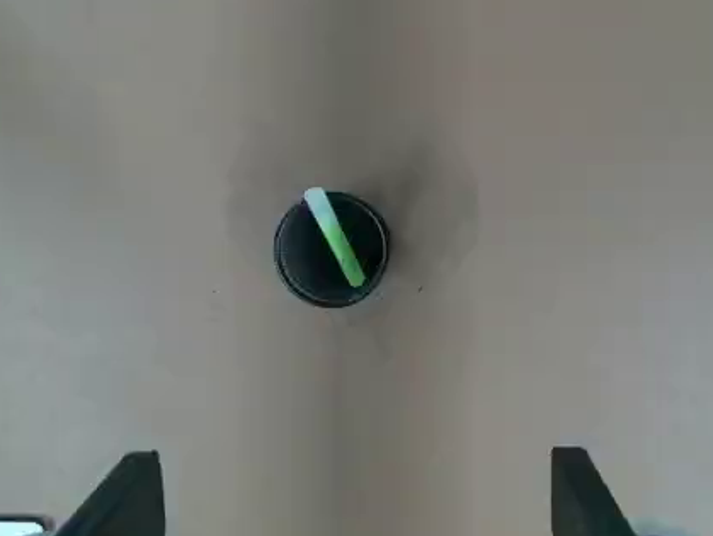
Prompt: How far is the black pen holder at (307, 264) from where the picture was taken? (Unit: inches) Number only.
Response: 20.6

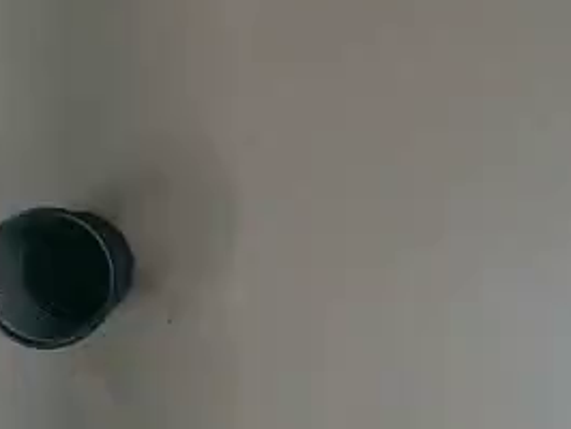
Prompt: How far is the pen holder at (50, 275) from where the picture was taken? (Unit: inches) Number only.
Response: 23.6

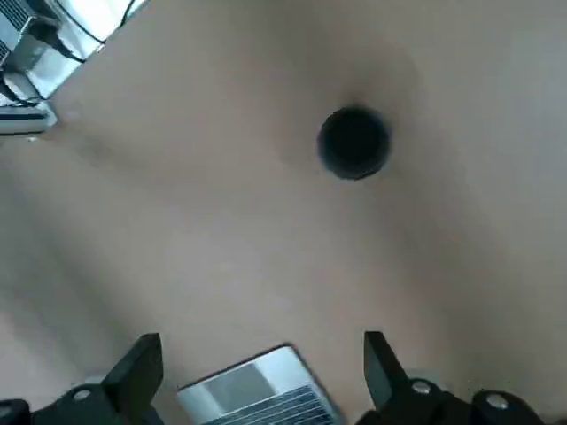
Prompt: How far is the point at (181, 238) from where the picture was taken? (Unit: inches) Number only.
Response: 24.6

